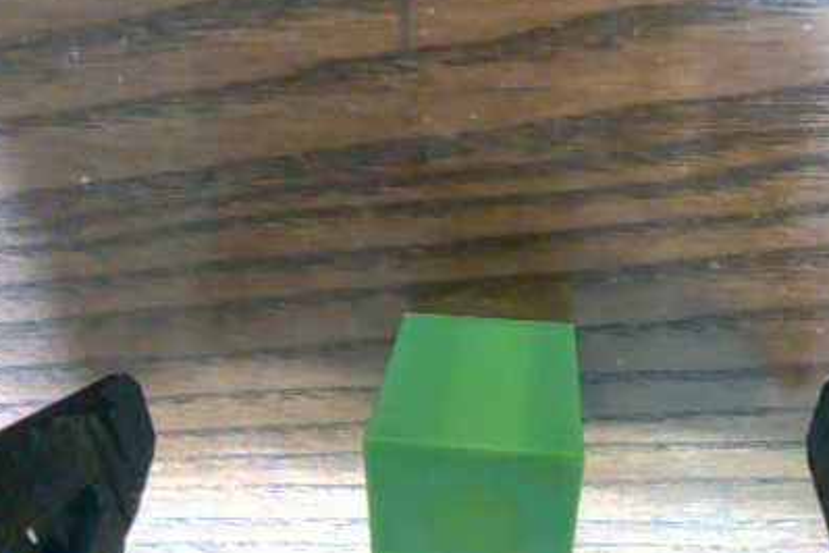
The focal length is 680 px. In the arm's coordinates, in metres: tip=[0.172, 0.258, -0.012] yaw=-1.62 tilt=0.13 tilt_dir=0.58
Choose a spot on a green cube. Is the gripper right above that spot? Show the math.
Green cube: at (472, 439)
Spot straight below the gripper: (483, 409)
Error right in the image ≈ 0.000 m
Error up in the image ≈ 0.011 m, ignoring height (the point only appears below the landing spot because of the viewpoint)
Image right, in the arm's axes = (cos(yaw), sin(yaw)) = (cos(-1.62), sin(-1.62)) = (-0.049, -0.999)
Image up, in the arm's axes = (-sin(yaw), cos(yaw)) = (0.999, -0.049)
Move = error right × image right + error up × image up = 0.000 × (-0.049, -0.999) + 0.011 × (0.999, -0.049) = (0.011, -0.001) m
Goal = tip + move = (0.172, 0.258) + (0.011, -0.001) = (0.183, 0.257) m
Length of the move = √(0.011² + (-0.001)²) = 0.011 m
Lined up (within 0.02 m)? 0.011 < 0.02, so yes
